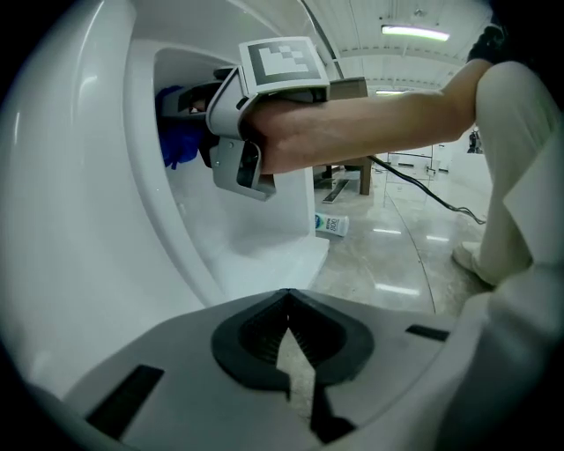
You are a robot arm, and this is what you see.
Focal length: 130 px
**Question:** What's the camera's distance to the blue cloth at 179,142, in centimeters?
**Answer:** around 12.8 cm

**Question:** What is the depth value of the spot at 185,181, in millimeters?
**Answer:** around 209 mm

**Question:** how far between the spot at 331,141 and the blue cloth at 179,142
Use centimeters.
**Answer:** around 18.2 cm

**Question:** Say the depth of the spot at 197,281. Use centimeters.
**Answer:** around 9.6 cm

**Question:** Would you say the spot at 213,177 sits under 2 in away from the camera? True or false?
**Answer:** false

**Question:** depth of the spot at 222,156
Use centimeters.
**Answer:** around 12.3 cm

